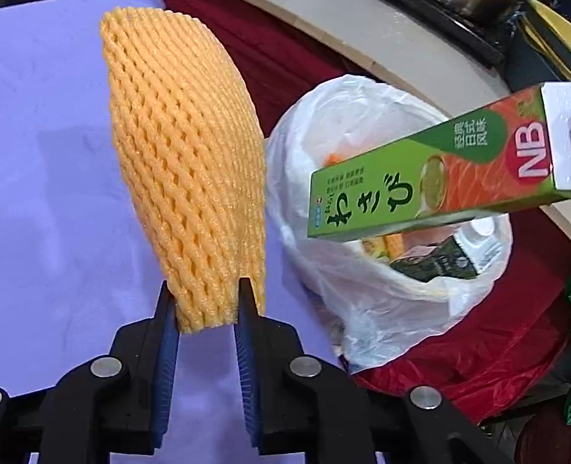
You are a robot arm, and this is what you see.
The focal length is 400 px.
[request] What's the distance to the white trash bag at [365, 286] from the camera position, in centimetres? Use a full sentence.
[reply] The white trash bag at [365, 286] lies at roughly 30.4 centimetres from the camera.
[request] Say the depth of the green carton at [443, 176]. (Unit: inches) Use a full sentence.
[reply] The camera sees the green carton at [443, 176] at a depth of 5.8 inches.
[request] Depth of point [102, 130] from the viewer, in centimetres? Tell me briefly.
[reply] Point [102, 130] has a depth from the camera of 31.3 centimetres.
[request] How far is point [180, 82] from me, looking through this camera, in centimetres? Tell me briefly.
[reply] The depth of point [180, 82] is 12.7 centimetres.
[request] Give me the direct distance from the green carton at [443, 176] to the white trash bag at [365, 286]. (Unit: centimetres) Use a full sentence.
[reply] The Euclidean distance from the green carton at [443, 176] to the white trash bag at [365, 286] measures 16.8 centimetres.
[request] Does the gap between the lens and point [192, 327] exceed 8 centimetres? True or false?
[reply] true
